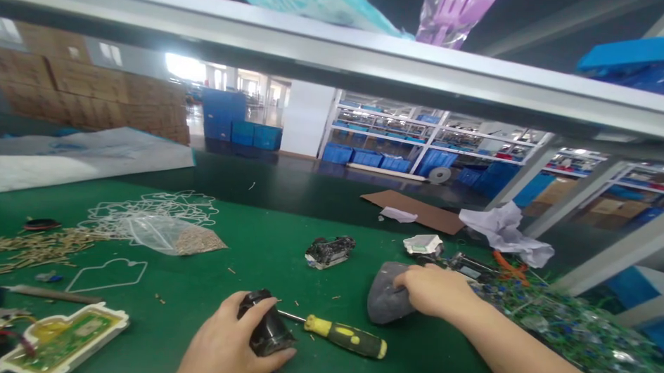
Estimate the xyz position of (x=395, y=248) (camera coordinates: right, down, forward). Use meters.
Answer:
(0.167, 0.219, 0.571)

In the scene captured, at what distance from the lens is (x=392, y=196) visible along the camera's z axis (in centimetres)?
95.8

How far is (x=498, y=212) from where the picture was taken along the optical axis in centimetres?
67.9

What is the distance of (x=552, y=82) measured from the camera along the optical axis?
0.307 m

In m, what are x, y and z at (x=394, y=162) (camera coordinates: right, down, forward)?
(1.197, -0.586, 4.508)

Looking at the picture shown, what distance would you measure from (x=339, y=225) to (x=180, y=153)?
67.0 centimetres

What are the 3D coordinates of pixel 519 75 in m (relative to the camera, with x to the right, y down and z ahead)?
(0.225, -0.175, 0.307)

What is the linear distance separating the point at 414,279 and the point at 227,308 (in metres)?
0.234

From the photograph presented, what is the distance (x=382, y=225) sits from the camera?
28.22 inches

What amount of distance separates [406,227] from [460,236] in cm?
20.6

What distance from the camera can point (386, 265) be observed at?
401 millimetres

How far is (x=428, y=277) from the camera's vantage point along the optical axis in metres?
0.269

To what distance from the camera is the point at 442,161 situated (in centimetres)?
451.4

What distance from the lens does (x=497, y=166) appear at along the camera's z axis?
14.168ft

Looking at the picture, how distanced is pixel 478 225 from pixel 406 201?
28.8 cm

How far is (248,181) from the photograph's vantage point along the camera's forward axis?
12.297 feet
